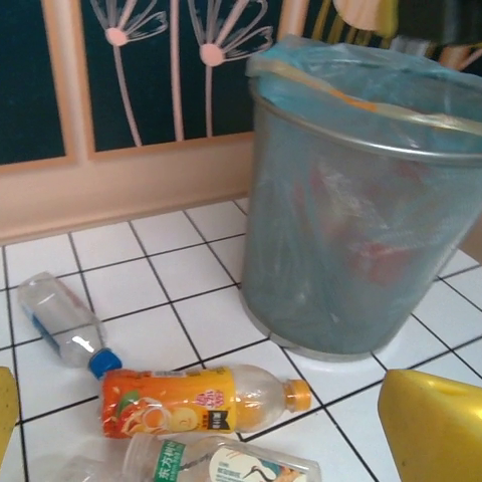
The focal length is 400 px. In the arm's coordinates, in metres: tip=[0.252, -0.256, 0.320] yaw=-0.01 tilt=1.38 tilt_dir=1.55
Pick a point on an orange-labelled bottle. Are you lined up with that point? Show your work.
Orange-labelled bottle: pixel (194, 401)
Going straight down, the gripper lands: below the image
Gap right in the image ≈ 0.019 m
Gap up in the image ≈ 0.148 m
Image right, in the arm's axes = (cos(yaw), sin(yaw)) = (cos(-0.01), sin(-0.01)) = (1.000, -0.010)
Image up, in the arm's axes = (-sin(yaw), cos(yaw)) = (0.010, 1.000)
Move = gap right × image right + gap up × image up = 0.019 × (1.000, -0.010) + 0.148 × (0.010, 1.000) = (0.020, 0.148) m
New position = tip + move = (0.252, -0.256) + (0.020, 0.148) = (0.272, -0.108) m
Length of the move = √(0.020² + 0.148²) = 0.149 m
Lined up (within 0.02 m)? 0.149 ≥ 0.02, so no
